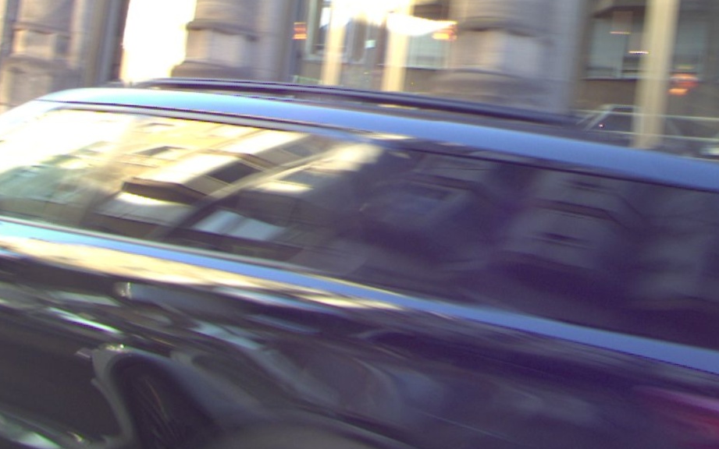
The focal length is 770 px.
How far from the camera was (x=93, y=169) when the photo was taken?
2.49 meters

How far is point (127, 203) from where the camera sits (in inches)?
92.0

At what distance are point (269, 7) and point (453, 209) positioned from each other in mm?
7067

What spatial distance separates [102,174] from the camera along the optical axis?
245 centimetres

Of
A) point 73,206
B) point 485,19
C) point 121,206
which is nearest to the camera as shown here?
point 121,206

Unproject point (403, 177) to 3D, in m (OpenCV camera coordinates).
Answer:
(0.11, -0.12, 1.93)

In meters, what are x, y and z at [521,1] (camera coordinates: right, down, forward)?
(1.37, -1.81, 6.36)

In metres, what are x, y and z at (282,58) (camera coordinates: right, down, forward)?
(-0.86, -1.81, 8.62)

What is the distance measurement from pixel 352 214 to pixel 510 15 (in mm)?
4866

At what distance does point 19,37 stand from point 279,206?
9.32 metres

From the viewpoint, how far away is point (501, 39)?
6.35m

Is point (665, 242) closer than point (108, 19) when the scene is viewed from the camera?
Yes

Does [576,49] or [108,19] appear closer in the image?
[576,49]

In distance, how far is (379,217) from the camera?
1.94 m

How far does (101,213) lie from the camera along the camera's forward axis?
2389 millimetres

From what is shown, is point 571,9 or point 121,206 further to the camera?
point 571,9

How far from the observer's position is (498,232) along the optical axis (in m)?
1.77

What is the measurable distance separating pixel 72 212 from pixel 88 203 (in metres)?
0.11

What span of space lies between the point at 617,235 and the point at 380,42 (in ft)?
69.8

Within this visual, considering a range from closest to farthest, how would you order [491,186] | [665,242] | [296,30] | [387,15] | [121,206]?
[665,242], [491,186], [121,206], [296,30], [387,15]

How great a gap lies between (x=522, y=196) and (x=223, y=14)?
7068 mm

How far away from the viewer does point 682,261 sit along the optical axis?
5.29 ft

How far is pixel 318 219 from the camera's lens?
2.02m
